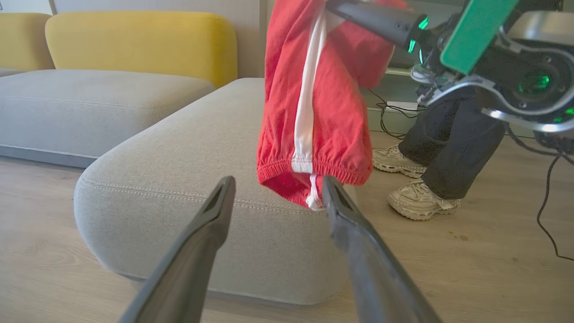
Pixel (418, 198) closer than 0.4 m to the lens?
nope
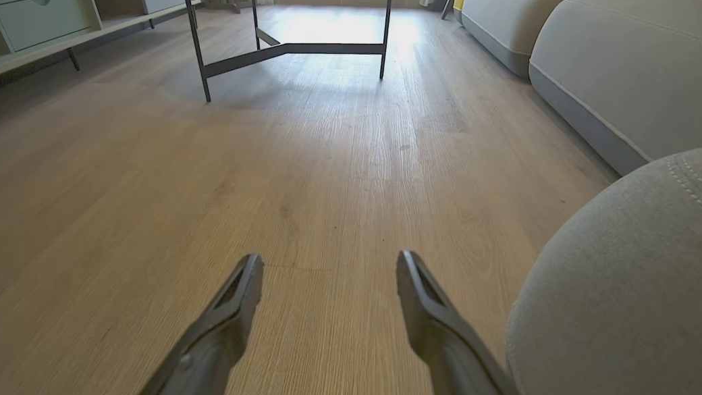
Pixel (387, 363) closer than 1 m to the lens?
yep
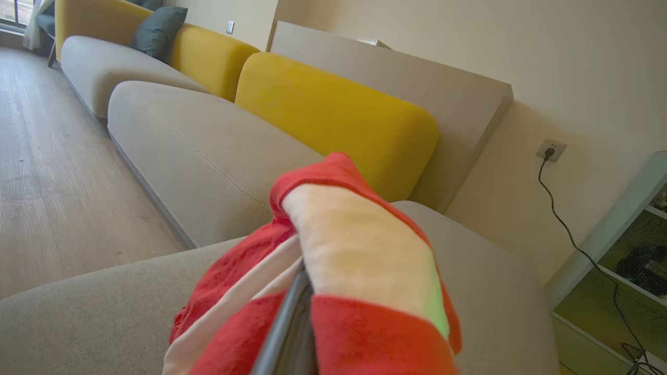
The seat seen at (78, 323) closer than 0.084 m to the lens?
nope
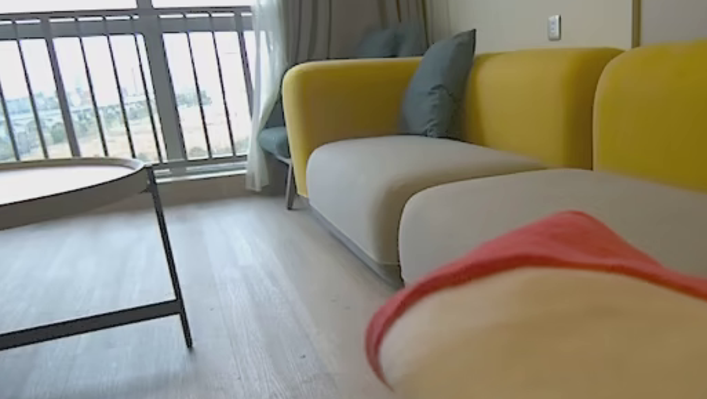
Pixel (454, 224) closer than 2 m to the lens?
yep
